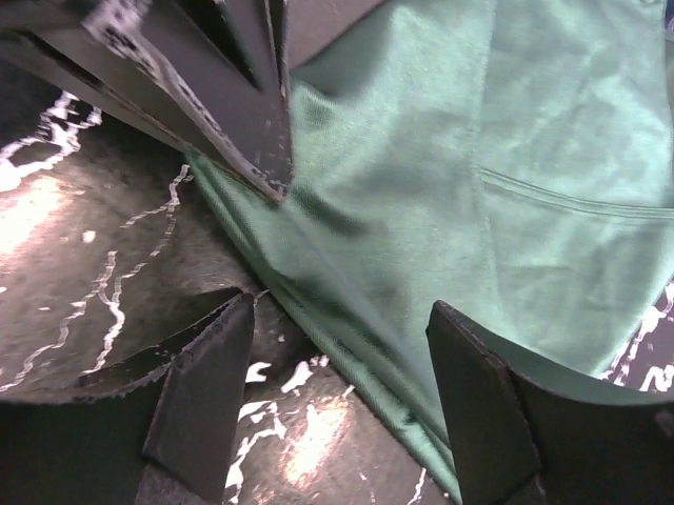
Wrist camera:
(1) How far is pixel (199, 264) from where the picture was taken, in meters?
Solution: 0.154 meters
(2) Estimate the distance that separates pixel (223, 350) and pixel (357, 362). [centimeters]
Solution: 7.8 centimeters
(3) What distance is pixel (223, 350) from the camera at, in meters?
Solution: 0.113 meters
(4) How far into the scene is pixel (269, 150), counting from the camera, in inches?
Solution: 4.5 inches
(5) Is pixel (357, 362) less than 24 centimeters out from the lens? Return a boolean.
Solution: True
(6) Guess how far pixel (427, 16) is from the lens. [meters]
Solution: 0.203 meters
